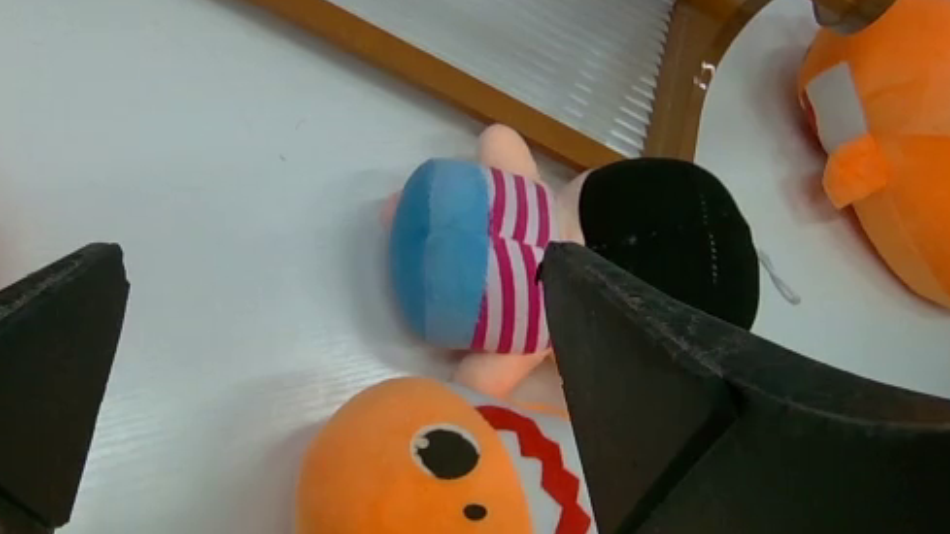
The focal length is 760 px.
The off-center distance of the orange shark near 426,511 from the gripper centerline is 3 cm to the right.
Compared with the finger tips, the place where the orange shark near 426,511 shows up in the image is lower.
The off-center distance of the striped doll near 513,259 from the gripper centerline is 7 cm to the right.
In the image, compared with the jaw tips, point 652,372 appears lower.
